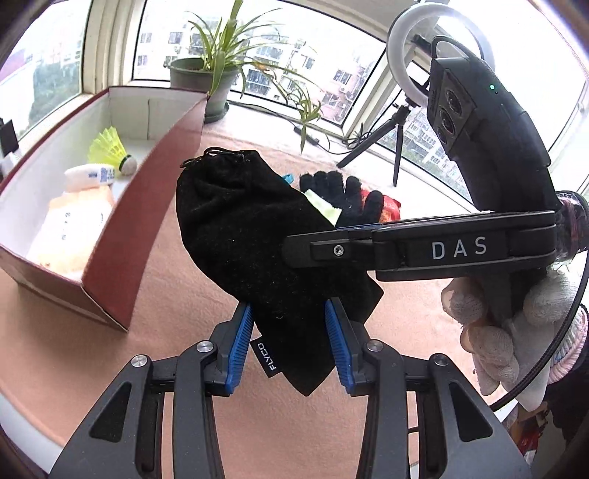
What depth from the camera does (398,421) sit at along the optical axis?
41 millimetres

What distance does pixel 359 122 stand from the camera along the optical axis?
51.4cm

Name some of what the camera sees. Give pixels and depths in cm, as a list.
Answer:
- red box (148,221): 19.0 cm
- pink table (165,313): 18.8 cm

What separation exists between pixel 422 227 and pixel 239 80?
0.61 meters

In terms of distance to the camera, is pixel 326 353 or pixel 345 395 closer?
pixel 326 353

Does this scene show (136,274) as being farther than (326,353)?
Yes

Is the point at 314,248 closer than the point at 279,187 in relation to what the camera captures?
Yes

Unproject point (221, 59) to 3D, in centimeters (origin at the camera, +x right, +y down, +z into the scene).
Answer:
(-10.9, -29.3, 25.7)

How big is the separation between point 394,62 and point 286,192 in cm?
38.1

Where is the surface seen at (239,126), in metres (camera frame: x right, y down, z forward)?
(-0.109, -0.254, 0.431)

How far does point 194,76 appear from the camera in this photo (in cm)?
29.6

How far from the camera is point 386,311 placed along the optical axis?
0.28 metres

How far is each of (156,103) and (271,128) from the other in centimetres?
27.1

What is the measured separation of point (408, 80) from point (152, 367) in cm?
51.3

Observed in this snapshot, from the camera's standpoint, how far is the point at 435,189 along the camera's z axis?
678 mm

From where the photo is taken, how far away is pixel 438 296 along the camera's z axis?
34.6 centimetres

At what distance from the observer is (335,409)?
187 mm

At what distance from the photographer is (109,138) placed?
21.6 cm
